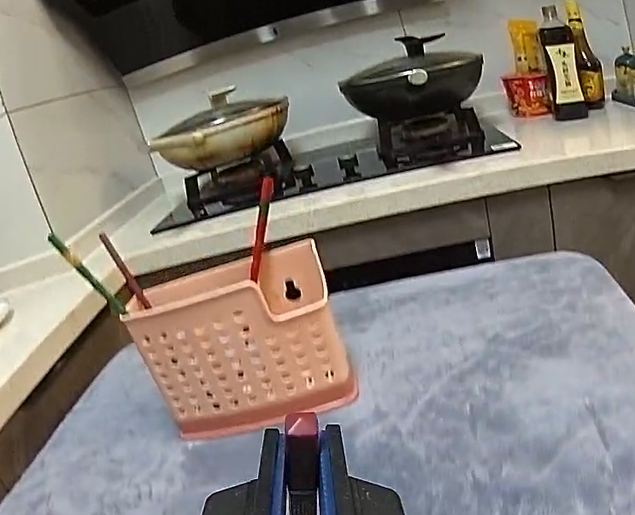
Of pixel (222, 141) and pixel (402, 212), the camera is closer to pixel (402, 212).
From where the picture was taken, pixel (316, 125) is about 143.9 cm away.
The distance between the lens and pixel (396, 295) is 66.4 cm.
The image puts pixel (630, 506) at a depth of 27.7 cm.
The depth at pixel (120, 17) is 119.8 cm.
